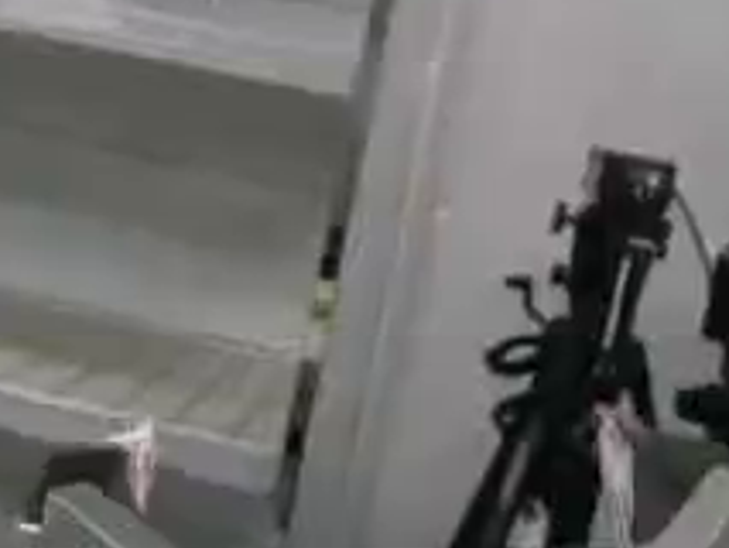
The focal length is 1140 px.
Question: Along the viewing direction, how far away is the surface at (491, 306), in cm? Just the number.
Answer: 152.1

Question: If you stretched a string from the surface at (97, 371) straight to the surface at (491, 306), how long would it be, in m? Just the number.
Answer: 0.559

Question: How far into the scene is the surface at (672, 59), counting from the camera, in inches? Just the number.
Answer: 59.2

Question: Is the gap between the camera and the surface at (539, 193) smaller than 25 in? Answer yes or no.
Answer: no

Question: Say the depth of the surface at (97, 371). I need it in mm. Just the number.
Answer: 1191

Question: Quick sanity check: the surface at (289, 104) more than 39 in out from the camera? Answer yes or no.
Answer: yes

